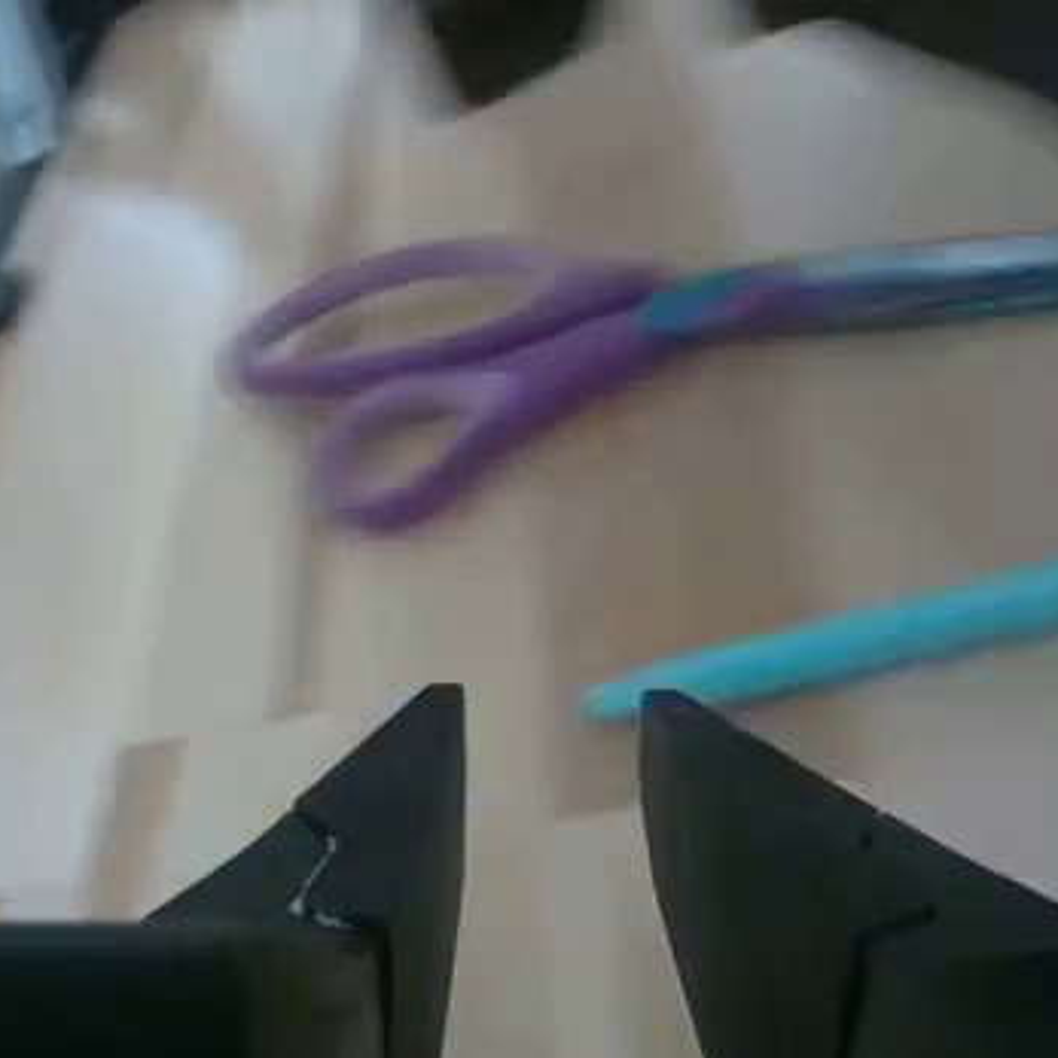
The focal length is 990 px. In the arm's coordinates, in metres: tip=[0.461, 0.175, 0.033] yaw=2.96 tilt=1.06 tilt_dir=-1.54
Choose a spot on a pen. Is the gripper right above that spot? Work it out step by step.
Pen: pixel (1038, 580)
Spot straight below the gripper: (647, 865)
Error right in the picture ≈ 0.061 m
Error up in the picture ≈ 0.029 m
Picture right, in the arm's axes = (cos(yaw), sin(yaw)) = (cos(2.96), sin(2.96)) = (-0.984, 0.181)
Picture up, in the arm's axes = (-sin(yaw), cos(yaw)) = (-0.181, -0.984)
Move = error right × picture right + error up × picture up = 0.061 × (-0.984, 0.181) + 0.029 × (-0.181, -0.984) = (-0.065, -0.017) m
New position = tip + move = (0.461, 0.175) + (-0.065, -0.017) = (0.396, 0.158) m
Length of the move = √((-0.065)² + (-0.017)²) = 0.067 m
Lined up (within 0.02 m)? 0.067 ≥ 0.02, so no
